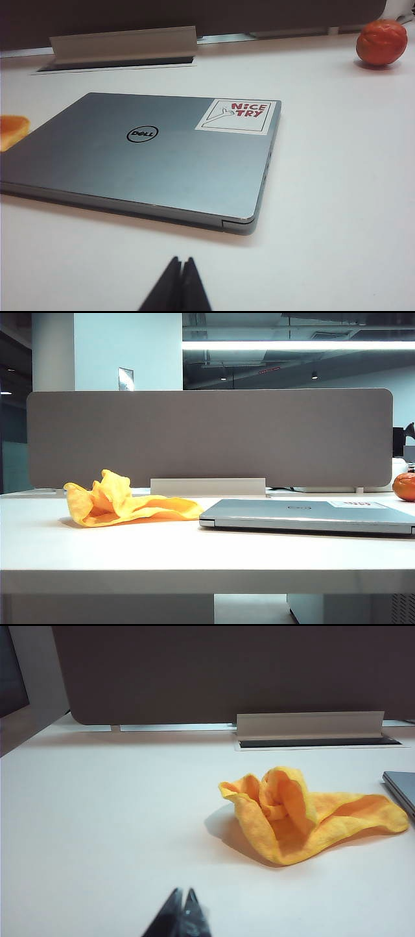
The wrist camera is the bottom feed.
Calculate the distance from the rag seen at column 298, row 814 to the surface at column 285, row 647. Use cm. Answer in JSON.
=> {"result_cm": 49.5}
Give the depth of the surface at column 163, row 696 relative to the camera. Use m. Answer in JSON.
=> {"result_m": 0.749}
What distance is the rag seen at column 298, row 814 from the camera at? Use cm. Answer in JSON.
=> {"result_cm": 35.7}
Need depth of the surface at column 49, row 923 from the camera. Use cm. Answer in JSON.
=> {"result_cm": 27.3}
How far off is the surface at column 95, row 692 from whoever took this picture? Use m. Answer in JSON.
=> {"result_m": 0.741}
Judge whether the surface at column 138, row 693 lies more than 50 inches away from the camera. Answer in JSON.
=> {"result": false}
